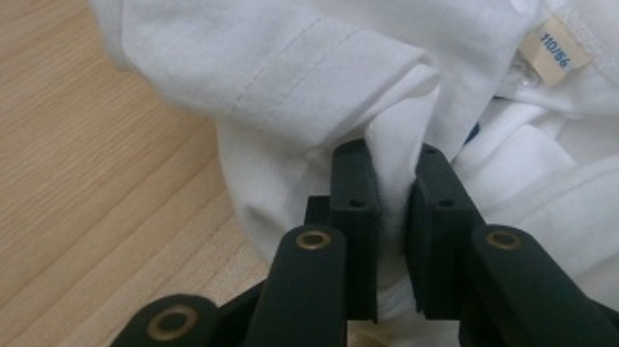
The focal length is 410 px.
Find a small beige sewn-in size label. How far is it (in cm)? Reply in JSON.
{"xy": [553, 52], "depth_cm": 10.0}
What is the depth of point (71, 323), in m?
0.11
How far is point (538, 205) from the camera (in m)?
0.09
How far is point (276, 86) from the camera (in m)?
0.08
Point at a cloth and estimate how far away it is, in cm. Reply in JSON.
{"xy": [331, 33], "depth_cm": 8.4}
